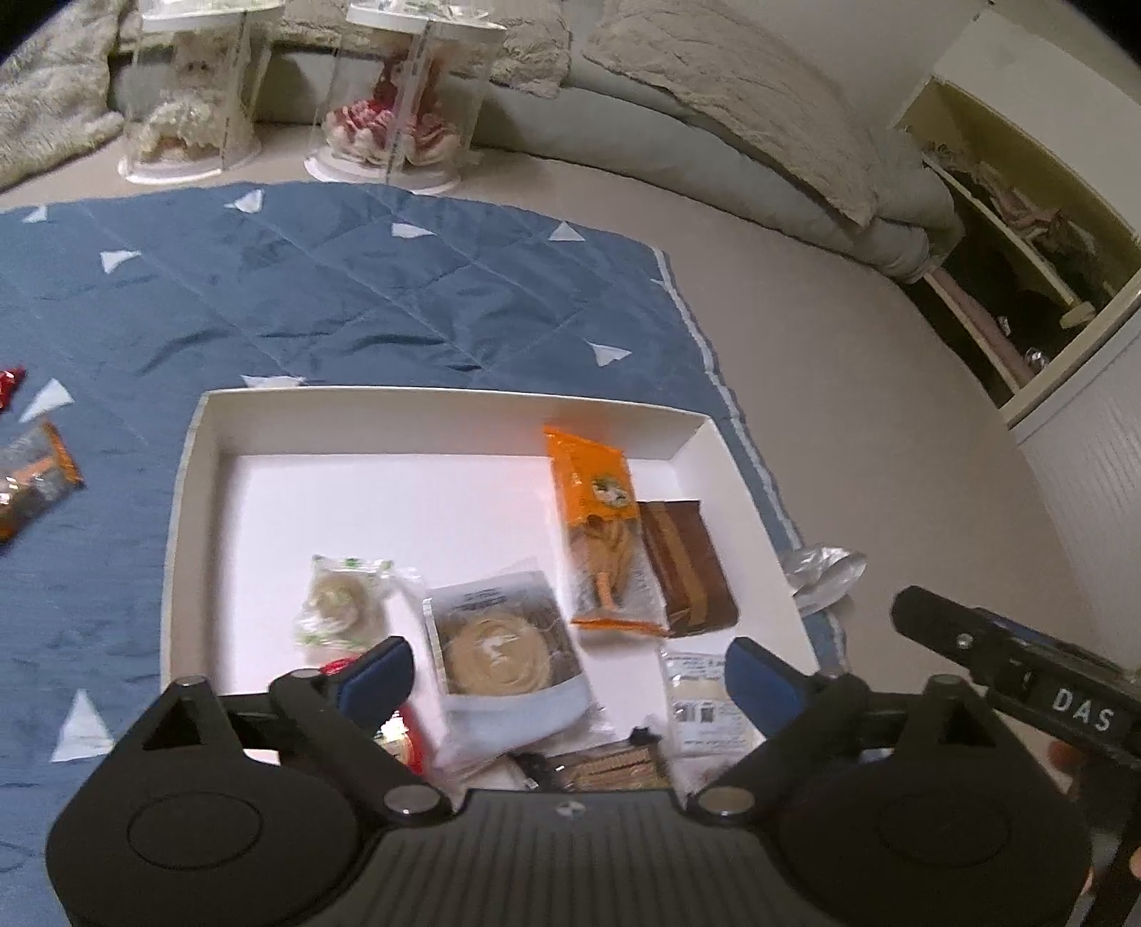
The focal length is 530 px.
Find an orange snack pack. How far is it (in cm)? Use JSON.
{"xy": [600, 528], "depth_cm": 30.3}
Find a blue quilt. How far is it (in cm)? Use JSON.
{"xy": [357, 300], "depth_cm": 35.4}
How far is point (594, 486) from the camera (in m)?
0.31
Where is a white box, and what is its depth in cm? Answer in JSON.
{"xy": [187, 500], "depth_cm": 20.2}
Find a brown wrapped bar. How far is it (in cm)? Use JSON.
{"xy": [685, 564], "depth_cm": 32.9}
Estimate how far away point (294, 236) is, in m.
0.36
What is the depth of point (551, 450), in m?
0.32
